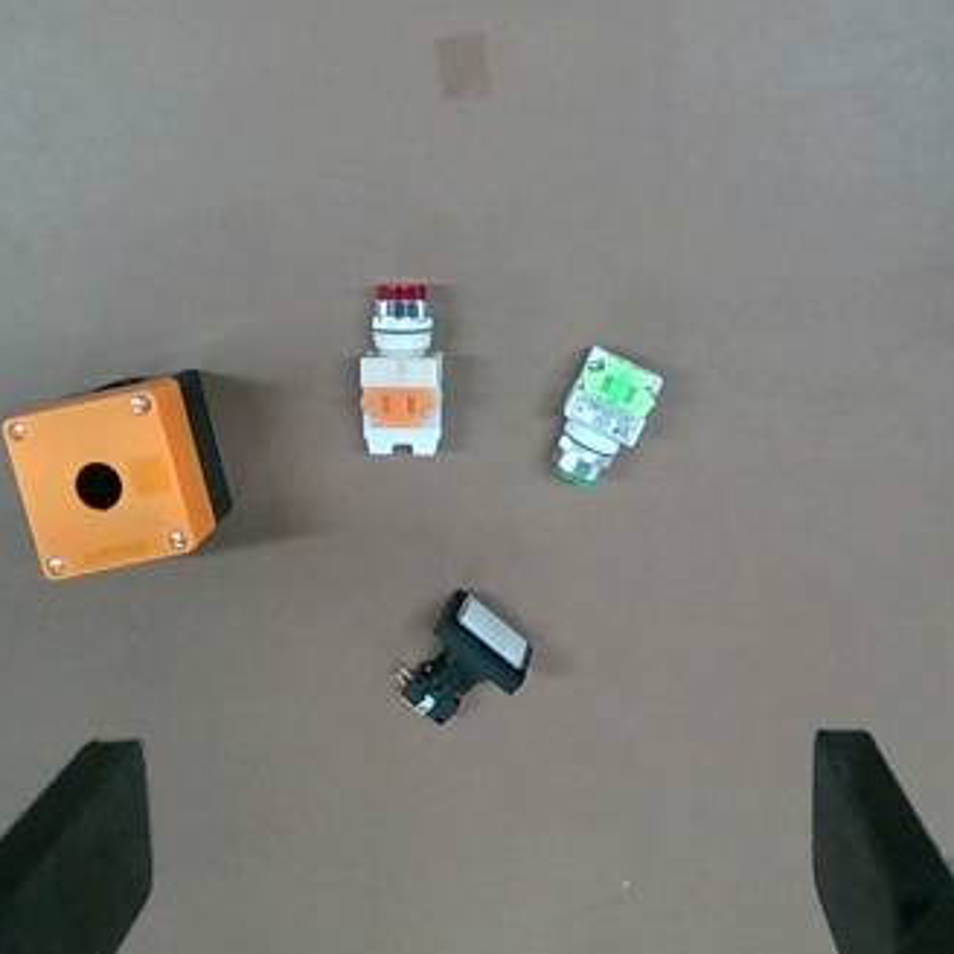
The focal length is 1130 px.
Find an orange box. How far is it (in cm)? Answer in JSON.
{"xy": [120, 475], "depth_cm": 50.6}
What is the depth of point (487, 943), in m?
0.606
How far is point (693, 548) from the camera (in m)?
0.577
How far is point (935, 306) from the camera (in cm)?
56.1
